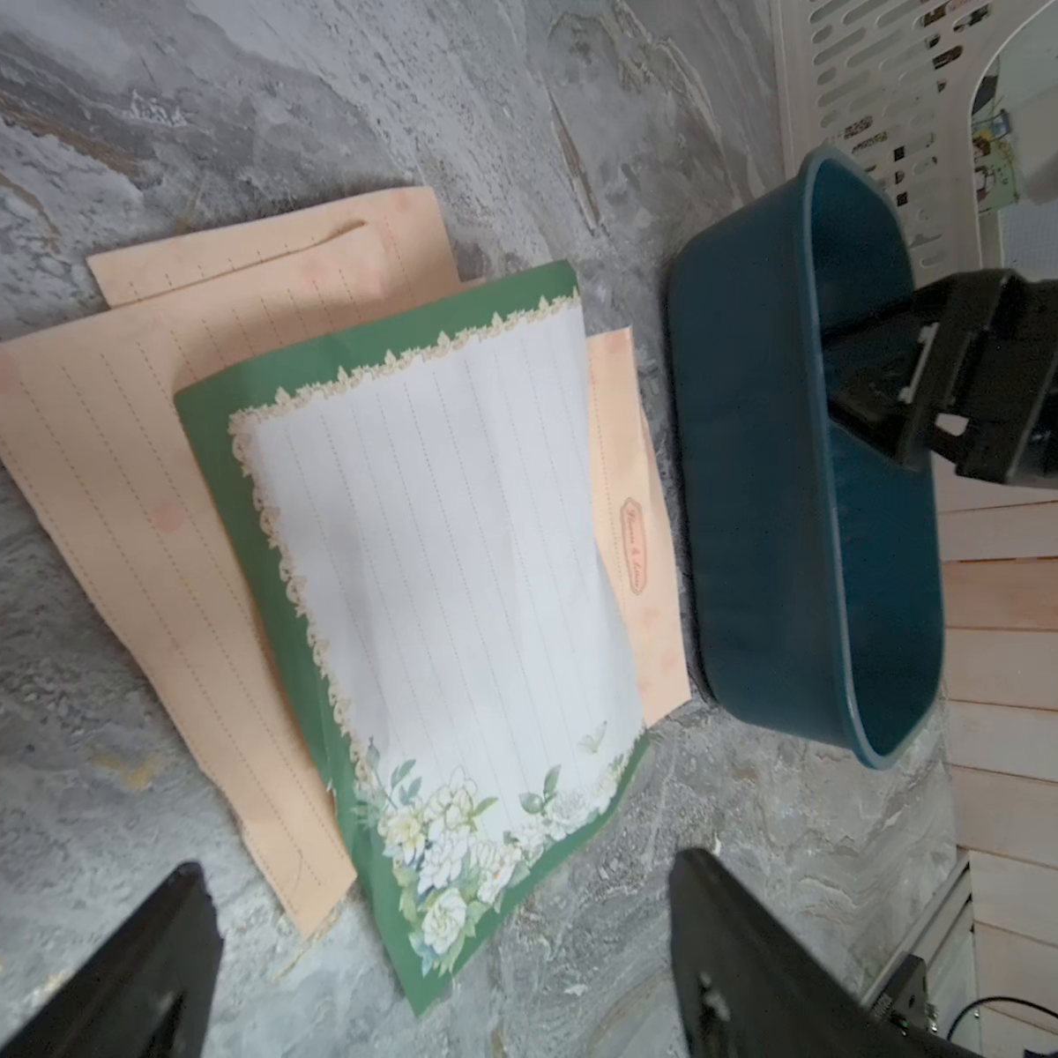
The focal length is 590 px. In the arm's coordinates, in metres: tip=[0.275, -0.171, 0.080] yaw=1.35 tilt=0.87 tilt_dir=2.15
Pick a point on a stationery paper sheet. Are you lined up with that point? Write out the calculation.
Stationery paper sheet: pixel (408, 512)
Where the gripper would land, going straight down: (281, 790)
Offset right in the image ≈ 0.023 m
Offset up in the image ≈ 0.063 m
Image right, in the arm's axes = (cos(yaw), sin(yaw)) = (cos(1.35), sin(1.35)) = (0.219, 0.976)
Image up, in the arm's axes = (-sin(yaw), cos(yaw)) = (-0.976, 0.219)
Move = offset right * image right + offset up * image up = 0.023 * (0.219, 0.976) + 0.063 * (-0.976, 0.219) = (-0.056, 0.036) m
New position = tip + move = (0.275, -0.171) + (-0.056, 0.036) = (0.219, -0.135) m
Distance to move = sqrt((-0.056)^2 + 0.036^2) = 0.067 m
Lined up (within 0.02 m)? 0.067 >= 0.02, so no
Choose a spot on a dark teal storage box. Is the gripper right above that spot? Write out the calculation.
Dark teal storage box: pixel (814, 556)
Where the gripper would land, going straight down: (281, 790)
Offset right in the image ≈ 0.182 m
Offset up in the image ≈ 0.059 m
Image right, in the arm's axes = (cos(yaw), sin(yaw)) = (cos(1.35), sin(1.35)) = (0.219, 0.976)
Image up, in the arm's axes = (-sin(yaw), cos(yaw)) = (-0.976, 0.219)
Move = offset right * image right + offset up * image up = 0.182 * (0.219, 0.976) + 0.059 * (-0.976, 0.219) = (-0.018, 0.191) m
New position = tip + move = (0.275, -0.171) + (-0.018, 0.191) = (0.257, 0.020) m
Distance to move = sqrt((-0.018)^2 + 0.191^2) = 0.192 m
Lined up (within 0.02 m)? 0.192 >= 0.02, so no
